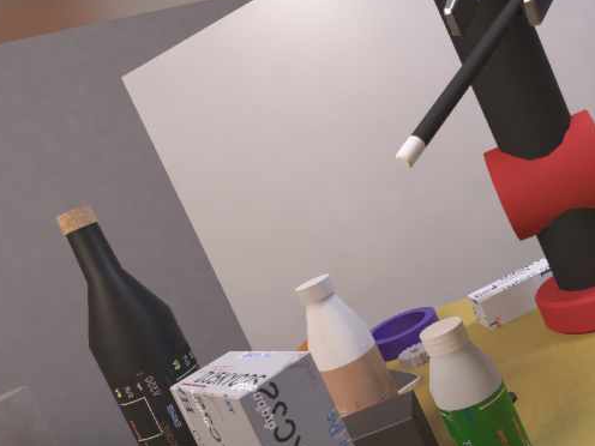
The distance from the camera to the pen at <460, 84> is 28.8 centimetres.
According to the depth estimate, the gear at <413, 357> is 68.9 centimetres from the camera.
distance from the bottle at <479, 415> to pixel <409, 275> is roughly 67.0 centimetres
